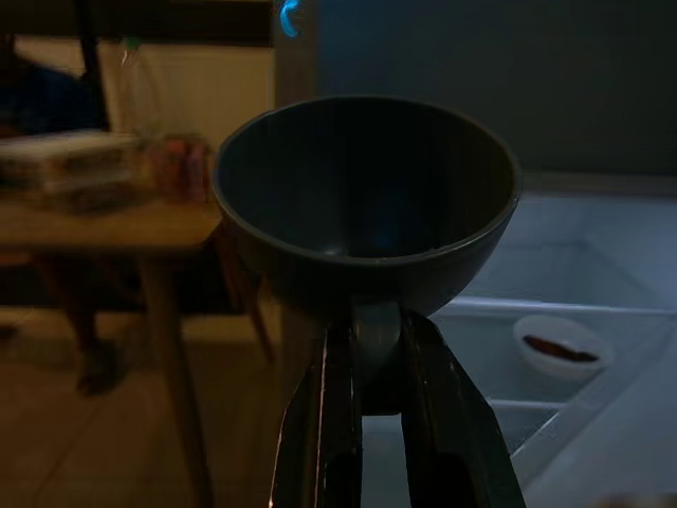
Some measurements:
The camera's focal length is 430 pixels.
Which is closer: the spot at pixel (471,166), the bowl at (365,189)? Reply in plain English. Of the spot at pixel (471,166) and the bowl at (365,189), nearest the camera position is the spot at pixel (471,166).
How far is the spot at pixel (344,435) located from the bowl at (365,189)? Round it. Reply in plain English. The segment joining the spot at pixel (344,435) and the bowl at (365,189) has a length of 12 centimeters.
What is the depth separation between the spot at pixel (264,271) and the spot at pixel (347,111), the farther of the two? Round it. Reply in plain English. Along the optical axis, the spot at pixel (347,111) is offset behind the spot at pixel (264,271) by 5 centimeters.
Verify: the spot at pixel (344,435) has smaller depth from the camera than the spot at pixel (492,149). Yep
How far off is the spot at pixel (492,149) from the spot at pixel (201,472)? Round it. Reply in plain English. The Euclidean distance from the spot at pixel (201,472) to the spot at pixel (492,149) measures 89 centimeters.
